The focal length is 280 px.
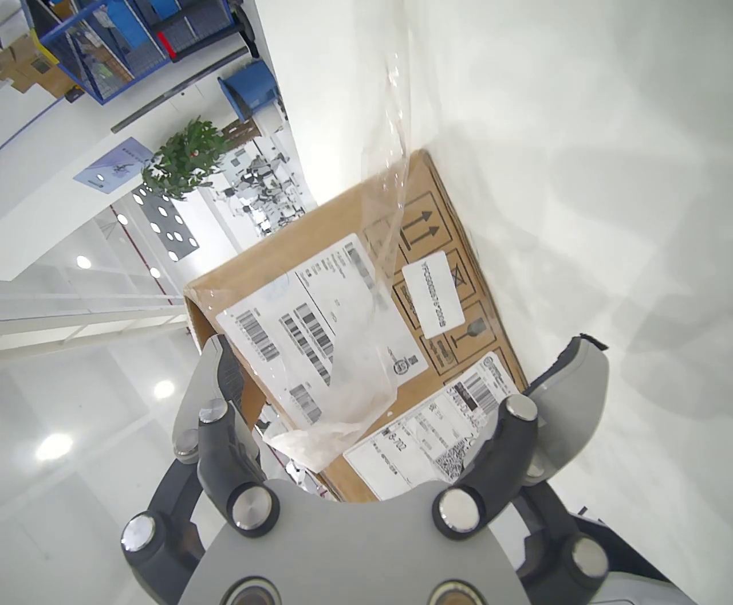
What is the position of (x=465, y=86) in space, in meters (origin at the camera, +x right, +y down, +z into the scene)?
(0.049, -0.109, 0.138)

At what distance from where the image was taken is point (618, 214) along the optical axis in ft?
0.36

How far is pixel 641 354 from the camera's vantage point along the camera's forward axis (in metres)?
0.14

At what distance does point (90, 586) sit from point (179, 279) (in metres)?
5.07

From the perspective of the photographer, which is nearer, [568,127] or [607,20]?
[607,20]

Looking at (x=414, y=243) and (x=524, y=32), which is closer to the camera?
(x=524, y=32)

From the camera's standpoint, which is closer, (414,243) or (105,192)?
(414,243)

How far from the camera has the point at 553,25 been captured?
88 millimetres

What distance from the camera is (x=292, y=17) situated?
247 millimetres

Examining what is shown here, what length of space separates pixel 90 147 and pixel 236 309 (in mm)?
3342

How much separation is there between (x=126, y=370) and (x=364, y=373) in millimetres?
5827

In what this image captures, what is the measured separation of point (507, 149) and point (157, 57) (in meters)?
3.28

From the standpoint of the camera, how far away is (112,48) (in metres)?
1.88

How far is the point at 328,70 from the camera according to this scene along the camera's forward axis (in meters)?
0.25

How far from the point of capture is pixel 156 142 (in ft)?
8.43

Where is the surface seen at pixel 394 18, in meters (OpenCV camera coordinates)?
(0.014, -0.157, 0.146)

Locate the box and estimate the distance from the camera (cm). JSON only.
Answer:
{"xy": [452, 275], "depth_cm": 20.0}

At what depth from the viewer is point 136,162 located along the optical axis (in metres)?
2.62
